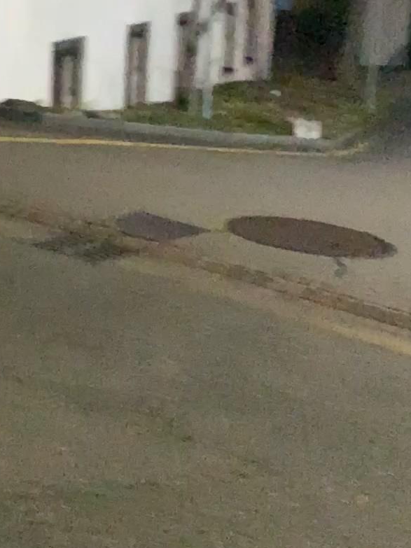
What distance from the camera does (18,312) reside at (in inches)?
189

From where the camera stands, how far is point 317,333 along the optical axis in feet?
16.3

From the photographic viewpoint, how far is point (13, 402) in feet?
12.9

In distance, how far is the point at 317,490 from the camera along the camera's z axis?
3.57 metres

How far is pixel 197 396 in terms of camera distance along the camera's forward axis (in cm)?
417

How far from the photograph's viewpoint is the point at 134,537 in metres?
3.17

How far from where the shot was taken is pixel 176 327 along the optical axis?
486 centimetres
